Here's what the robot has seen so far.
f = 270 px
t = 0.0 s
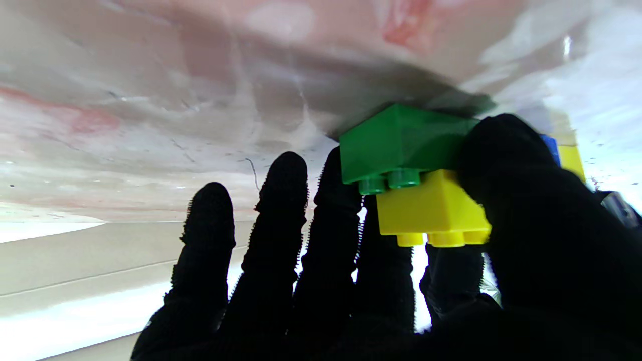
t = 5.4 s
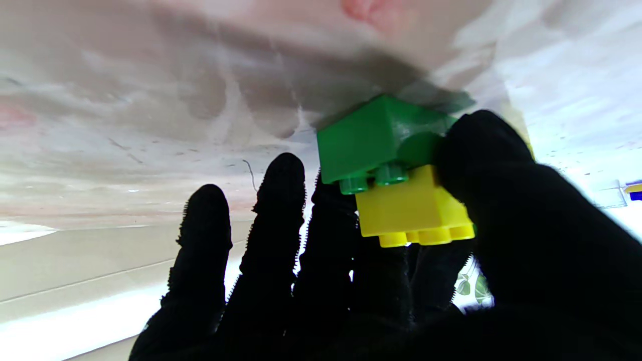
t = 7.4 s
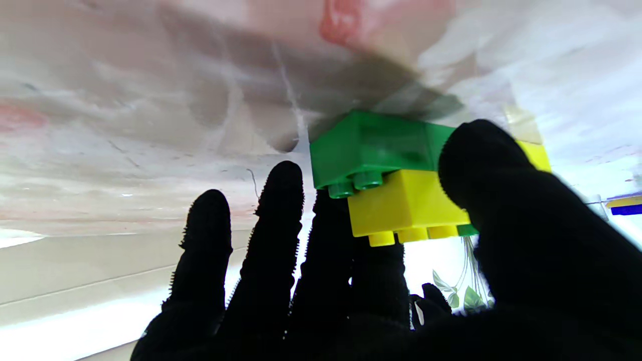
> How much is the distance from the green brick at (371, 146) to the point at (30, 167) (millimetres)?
142
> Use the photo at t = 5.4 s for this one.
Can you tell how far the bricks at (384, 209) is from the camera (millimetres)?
89
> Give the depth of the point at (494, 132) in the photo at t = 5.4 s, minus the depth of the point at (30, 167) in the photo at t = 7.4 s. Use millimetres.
-42
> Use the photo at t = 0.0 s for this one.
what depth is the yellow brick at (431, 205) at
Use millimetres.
80
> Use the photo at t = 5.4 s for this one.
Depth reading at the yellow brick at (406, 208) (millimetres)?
84
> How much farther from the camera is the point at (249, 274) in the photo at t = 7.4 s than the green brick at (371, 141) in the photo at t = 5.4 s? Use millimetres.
21
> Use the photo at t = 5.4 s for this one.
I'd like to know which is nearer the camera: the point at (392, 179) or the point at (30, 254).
point at (392, 179)
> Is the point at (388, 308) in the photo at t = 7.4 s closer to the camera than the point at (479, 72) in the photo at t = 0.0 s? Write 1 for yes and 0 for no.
0
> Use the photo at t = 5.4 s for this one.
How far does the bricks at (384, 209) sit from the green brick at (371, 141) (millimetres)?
24
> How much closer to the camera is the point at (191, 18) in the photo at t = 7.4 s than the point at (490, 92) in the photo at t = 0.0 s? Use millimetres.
31
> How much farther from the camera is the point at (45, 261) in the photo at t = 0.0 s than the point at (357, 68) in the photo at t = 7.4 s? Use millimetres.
258
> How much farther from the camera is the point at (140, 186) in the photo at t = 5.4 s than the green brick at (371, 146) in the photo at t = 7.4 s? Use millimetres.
81
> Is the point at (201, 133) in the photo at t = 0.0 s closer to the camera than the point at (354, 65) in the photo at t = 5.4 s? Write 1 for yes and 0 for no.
0
